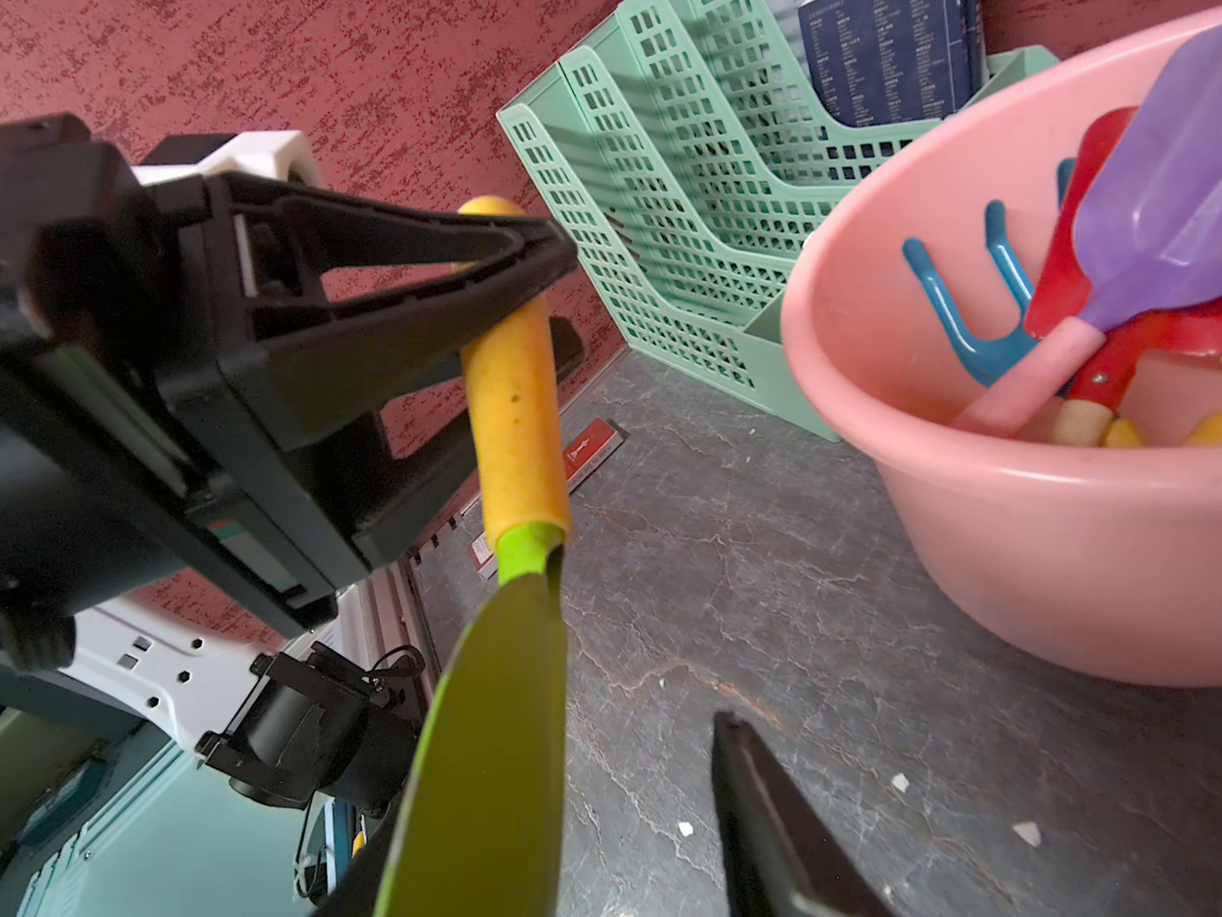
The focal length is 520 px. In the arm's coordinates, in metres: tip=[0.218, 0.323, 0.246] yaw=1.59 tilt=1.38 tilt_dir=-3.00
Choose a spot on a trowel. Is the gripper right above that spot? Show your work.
Trowel: at (514, 421)
Going straight down, the gripper lands: below the image
Offset right in the image ≈ 0.002 m
Offset up in the image ≈ 0.052 m
Image right, in the arm's axes = (cos(yaw), sin(yaw)) = (cos(1.59), sin(1.59)) = (-0.019, 1.000)
Image up, in the arm's axes = (-sin(yaw), cos(yaw)) = (-1.000, -0.019)
Move = offset right × image right + offset up × image up = 0.002 × (-0.019, 1.000) + 0.052 × (-1.000, -0.019) = (-0.052, 0.001) m
New position = tip + move = (0.218, 0.323) + (-0.052, 0.001) = (0.166, 0.324) m
Distance to move = √((-0.052)² + 0.001²) = 0.052 m
Lined up (within 0.02 m)? 0.052 ≥ 0.02, so no
